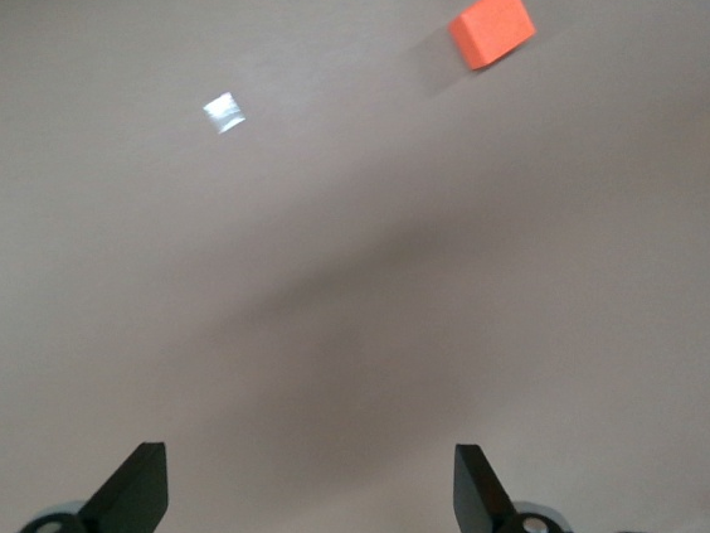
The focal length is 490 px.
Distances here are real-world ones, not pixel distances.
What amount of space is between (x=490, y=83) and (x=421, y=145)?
0.090 meters

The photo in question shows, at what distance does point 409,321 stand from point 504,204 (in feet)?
0.531

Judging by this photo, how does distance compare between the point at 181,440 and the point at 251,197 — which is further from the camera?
the point at 181,440

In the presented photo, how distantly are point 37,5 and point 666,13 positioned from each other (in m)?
0.594

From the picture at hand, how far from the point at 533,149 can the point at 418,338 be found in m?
0.235

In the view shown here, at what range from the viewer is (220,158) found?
485 millimetres

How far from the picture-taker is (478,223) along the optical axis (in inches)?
20.55

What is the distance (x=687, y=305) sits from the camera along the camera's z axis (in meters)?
0.565

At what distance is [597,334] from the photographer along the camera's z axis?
567mm

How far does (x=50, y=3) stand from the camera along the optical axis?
0.437m

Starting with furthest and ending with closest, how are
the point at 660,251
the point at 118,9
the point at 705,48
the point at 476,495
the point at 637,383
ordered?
the point at 637,383 → the point at 660,251 → the point at 705,48 → the point at 118,9 → the point at 476,495

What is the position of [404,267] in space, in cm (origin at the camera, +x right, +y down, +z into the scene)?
(5.3, 0.1, 52.9)

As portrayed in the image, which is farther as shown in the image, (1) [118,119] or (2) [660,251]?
(2) [660,251]

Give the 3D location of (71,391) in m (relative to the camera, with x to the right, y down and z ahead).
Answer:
(-0.321, 0.141, 0.540)

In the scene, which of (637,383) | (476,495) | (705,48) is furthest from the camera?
(637,383)

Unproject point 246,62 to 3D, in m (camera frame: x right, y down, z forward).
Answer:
(-0.104, -0.195, 0.463)

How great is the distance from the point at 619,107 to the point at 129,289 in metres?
0.544

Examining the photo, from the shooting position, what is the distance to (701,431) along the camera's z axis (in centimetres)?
61.4

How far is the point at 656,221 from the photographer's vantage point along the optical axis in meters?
0.535

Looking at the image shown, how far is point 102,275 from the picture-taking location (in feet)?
1.665

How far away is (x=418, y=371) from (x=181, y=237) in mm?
300

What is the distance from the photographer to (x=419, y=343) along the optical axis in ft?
1.816

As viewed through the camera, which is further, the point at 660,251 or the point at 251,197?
the point at 660,251
